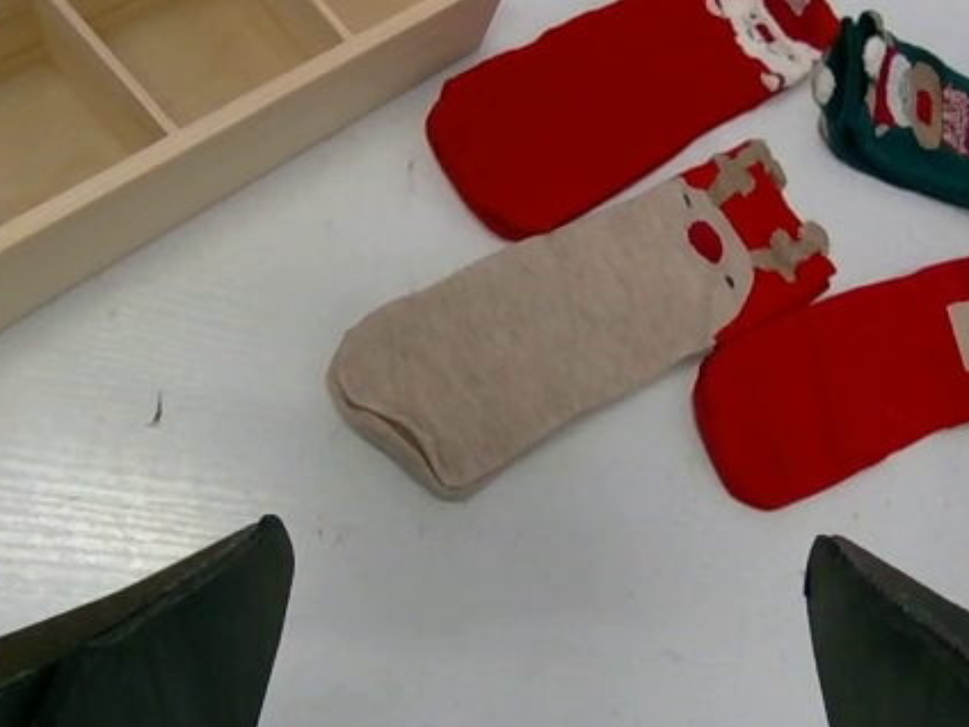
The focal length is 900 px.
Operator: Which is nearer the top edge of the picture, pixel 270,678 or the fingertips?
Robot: The fingertips are nearer the top of the picture than pixel 270,678.
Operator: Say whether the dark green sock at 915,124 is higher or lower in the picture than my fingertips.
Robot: The dark green sock at 915,124 is higher in the picture.
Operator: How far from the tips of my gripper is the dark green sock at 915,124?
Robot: Something like 431 millimetres.
